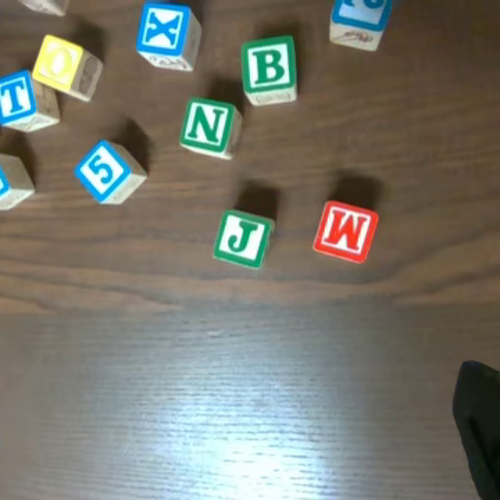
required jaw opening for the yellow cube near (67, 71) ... 3.9 cm
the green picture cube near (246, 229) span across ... 3.0 cm
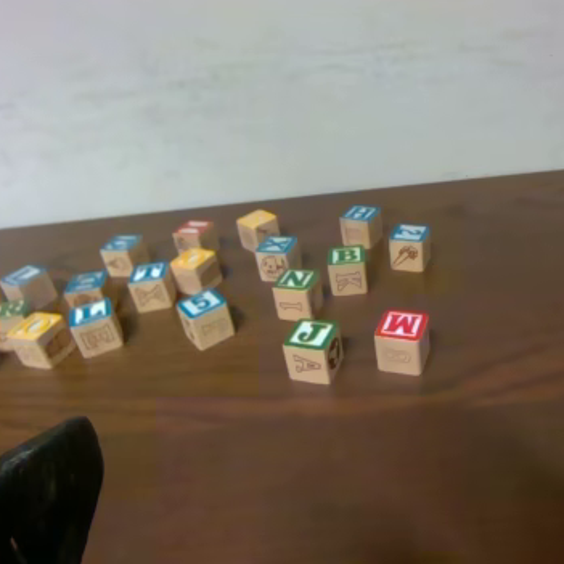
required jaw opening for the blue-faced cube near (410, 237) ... 3.4 cm
